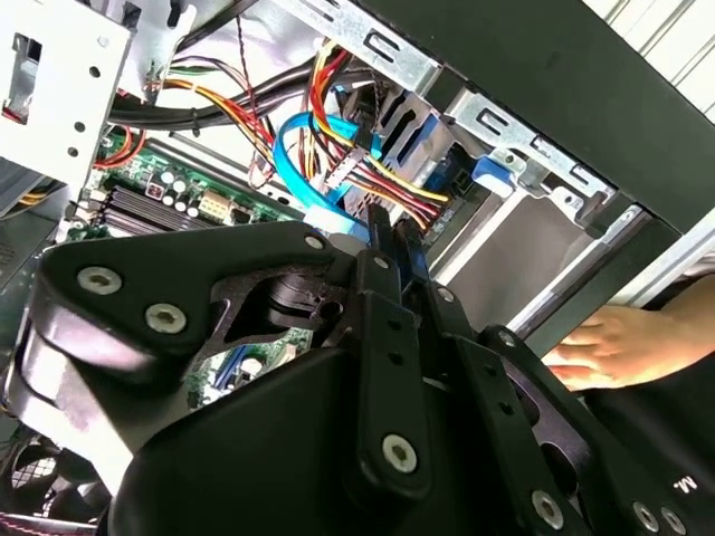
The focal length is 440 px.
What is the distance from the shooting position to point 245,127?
23.7 centimetres

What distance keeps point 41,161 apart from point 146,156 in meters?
0.159

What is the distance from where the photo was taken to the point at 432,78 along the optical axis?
0.146 metres

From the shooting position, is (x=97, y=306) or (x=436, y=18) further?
(x=436, y=18)

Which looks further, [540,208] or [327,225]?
[540,208]

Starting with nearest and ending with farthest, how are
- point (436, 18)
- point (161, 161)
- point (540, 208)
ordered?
point (436, 18) < point (540, 208) < point (161, 161)

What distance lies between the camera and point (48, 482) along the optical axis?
0.327 metres

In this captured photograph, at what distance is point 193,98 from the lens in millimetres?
293

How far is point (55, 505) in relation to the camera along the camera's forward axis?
32.0 centimetres

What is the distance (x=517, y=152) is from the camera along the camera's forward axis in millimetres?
175

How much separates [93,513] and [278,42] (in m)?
0.362

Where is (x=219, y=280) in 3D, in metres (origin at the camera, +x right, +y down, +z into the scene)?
(-0.026, 0.003, 0.085)

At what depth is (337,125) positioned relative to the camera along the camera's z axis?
202 millimetres

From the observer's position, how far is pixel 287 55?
285 millimetres

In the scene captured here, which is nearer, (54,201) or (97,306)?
(97,306)

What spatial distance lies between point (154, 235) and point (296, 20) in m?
0.238

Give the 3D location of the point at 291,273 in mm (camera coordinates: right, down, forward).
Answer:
(-15, 2, 105)

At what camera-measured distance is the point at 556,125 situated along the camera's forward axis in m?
0.154

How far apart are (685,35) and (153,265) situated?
395mm

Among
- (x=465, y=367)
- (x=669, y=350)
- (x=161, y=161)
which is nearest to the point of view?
(x=465, y=367)

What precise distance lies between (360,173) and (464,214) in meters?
0.054

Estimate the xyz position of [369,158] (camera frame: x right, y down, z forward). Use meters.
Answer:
(0.005, -0.040, 0.162)

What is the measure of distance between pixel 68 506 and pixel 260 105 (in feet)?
1.053
